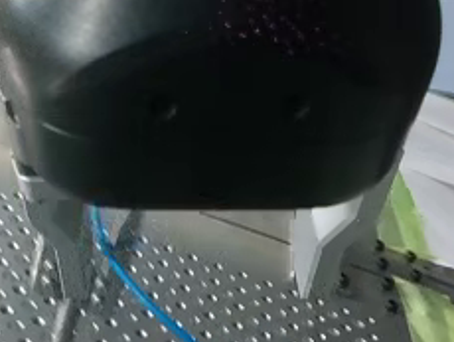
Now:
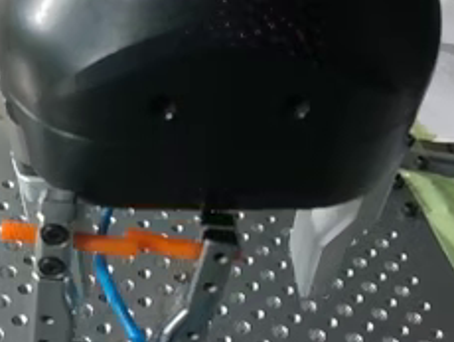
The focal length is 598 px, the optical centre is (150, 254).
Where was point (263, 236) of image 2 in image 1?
[258, 293]
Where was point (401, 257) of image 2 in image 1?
[372, 337]
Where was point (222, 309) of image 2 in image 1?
[207, 335]
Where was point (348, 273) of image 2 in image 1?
[321, 336]
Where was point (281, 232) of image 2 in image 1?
[276, 295]
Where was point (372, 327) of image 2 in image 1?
out of view
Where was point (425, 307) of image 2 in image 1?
out of view
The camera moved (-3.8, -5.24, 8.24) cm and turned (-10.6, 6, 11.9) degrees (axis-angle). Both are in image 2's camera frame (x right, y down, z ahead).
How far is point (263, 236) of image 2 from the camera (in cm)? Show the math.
In image 1: (258, 293)
Lens distortion: small
Corrected for the turn = (258, 293) rotated by (10.6, -6, -11.9) degrees = (189, 166)
Parallax in x = 189 − 263 = -74 px
Pixels from centre = 189 − 150 = 39 px
Depth = (focal length × move right − pixels from centre × move ahead) ÷ parallax = (598 × (-3.8) − 39 × 8.24) ÷ (-74) = (-2272.4 − 321.36) ÷ (-74) = -2593.76 ÷ (-74) = 35.1 cm
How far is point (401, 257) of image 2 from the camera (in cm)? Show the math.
In image 1: (372, 337)
Lens distortion: small
Corrected for the turn = (372, 337) rotated by (10.6, -6, -11.9) degrees = (304, 186)
Parallax in x = 304 − 401 = -97 px
Pixels from centre = 304 − 150 = 154 px
Depth = (focal length × move right − pixels from centre × move ahead) ÷ parallax = (598 × (-3.8) − 154 × 8.24) ÷ (-97) = (-2272.4 − 1268.96) ÷ (-97) = -3541.36 ÷ (-97) = 36.5 cm
